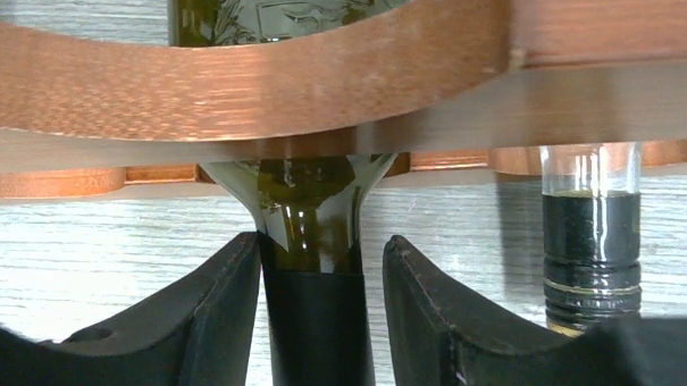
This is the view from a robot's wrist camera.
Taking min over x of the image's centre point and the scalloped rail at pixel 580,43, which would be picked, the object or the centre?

the centre

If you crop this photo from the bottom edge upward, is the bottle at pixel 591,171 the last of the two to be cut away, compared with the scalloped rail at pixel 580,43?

no

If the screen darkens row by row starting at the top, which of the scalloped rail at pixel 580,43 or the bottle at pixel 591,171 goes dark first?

the scalloped rail

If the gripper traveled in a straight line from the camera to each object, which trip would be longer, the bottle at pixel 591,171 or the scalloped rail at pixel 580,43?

the bottle

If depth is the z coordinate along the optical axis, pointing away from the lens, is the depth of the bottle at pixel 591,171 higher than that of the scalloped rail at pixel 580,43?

yes

